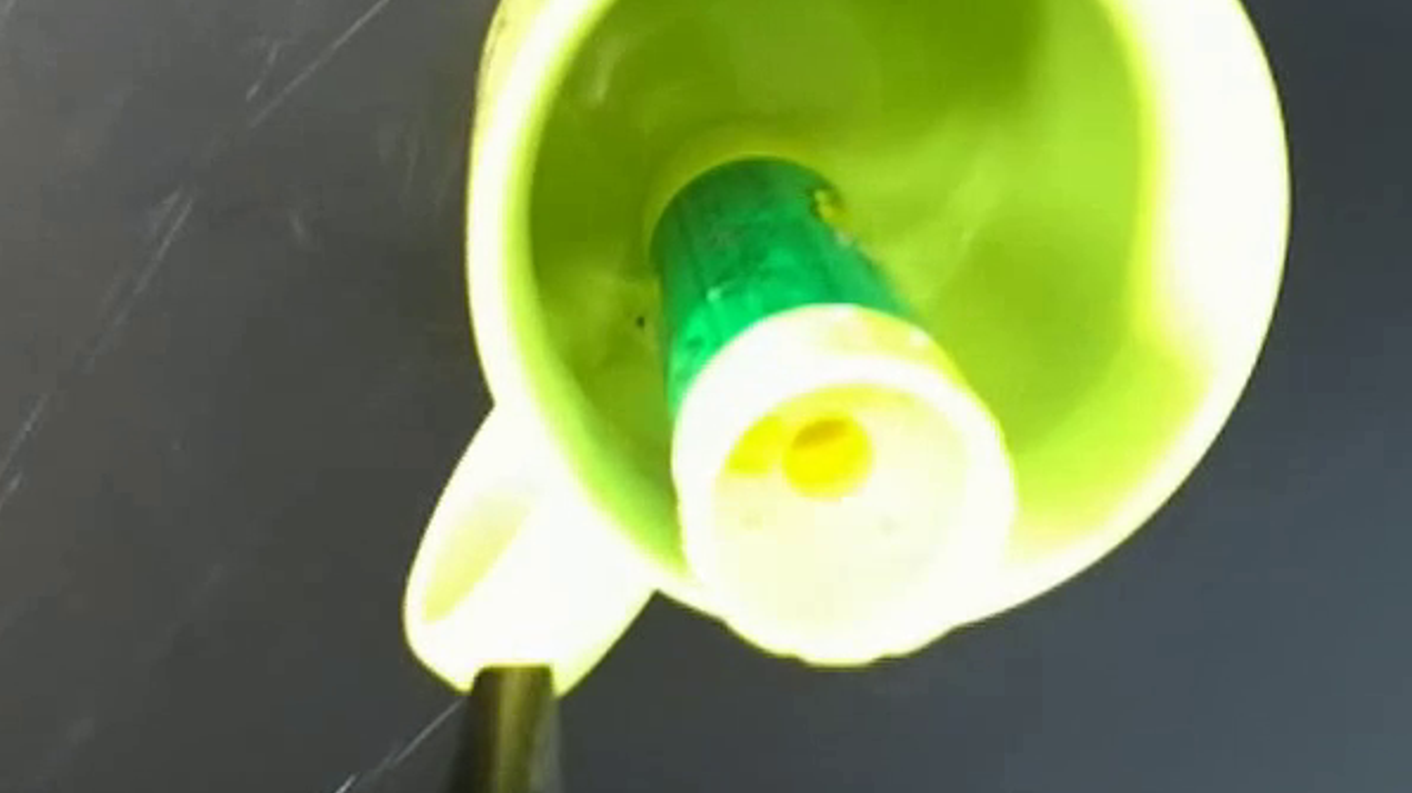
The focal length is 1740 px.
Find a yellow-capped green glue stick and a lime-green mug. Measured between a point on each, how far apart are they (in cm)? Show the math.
Yellow-capped green glue stick: pixel (844, 481), depth ≈ 16.7 cm
Lime-green mug: pixel (896, 1), depth ≈ 24.9 cm
Difference across the image ≈ 7.3 cm
Depth difference = 24.9 - 16.7 = 8.2 cm
Straight-line distance = √(difference across the image² + depth difference²) = √(7.3² + 8.2²) = 11.0 cm
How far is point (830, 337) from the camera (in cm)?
16.0
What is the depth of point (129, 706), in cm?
28.9
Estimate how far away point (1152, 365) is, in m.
0.196
